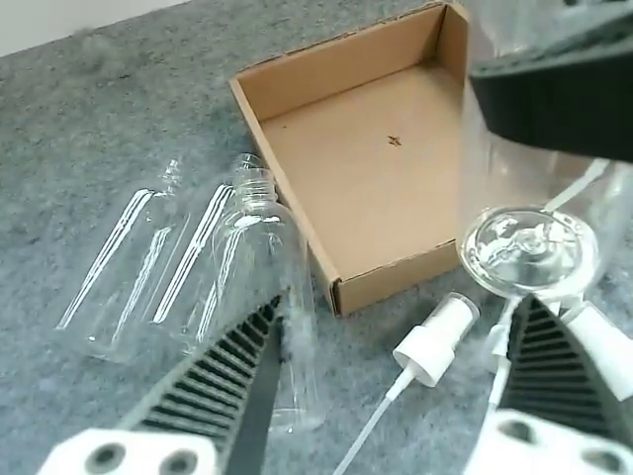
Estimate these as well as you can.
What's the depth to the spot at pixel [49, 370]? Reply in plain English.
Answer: The spot at pixel [49, 370] appears at a camera distance of 22.6 centimetres.
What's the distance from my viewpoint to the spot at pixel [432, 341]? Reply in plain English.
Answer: Relative to the camera, the spot at pixel [432, 341] sits at a depth of 19.7 centimetres.
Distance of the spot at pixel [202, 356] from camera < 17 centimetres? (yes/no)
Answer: Yes.
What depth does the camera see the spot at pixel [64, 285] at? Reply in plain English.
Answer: Along the camera's viewing axis, the spot at pixel [64, 285] is 25.1 centimetres out.
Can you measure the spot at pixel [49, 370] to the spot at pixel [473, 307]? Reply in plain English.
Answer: The actual distance between the spot at pixel [49, 370] and the spot at pixel [473, 307] is close to 21.1 centimetres.
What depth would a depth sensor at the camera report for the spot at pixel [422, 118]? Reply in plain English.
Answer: Looking through the camera, the spot at pixel [422, 118] is about 29.0 centimetres away.
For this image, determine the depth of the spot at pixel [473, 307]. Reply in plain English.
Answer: The depth at the spot at pixel [473, 307] is 20.9 centimetres.
